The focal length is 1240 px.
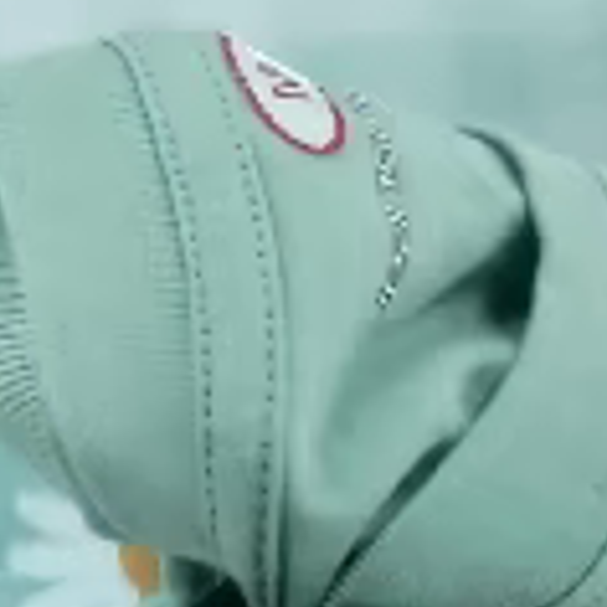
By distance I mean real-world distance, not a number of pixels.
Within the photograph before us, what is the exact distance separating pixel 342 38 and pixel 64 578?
0.853 feet

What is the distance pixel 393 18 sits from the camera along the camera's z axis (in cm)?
55.8

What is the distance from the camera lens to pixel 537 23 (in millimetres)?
575

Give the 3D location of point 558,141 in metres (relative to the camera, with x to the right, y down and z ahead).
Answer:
(0.114, -0.072, 0.560)

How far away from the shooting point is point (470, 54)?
0.562 metres

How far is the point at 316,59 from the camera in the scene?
544 millimetres

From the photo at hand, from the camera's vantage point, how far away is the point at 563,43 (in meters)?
0.575

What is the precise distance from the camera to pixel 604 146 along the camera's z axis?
565 millimetres

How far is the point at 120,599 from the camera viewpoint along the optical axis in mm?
457

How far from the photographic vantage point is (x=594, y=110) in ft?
1.866

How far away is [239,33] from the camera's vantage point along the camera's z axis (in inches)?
21.21

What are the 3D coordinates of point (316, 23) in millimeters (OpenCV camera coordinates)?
(6, -121, 549)

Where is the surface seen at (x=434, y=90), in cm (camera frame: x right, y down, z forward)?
(5.7, -9.3, 55.2)
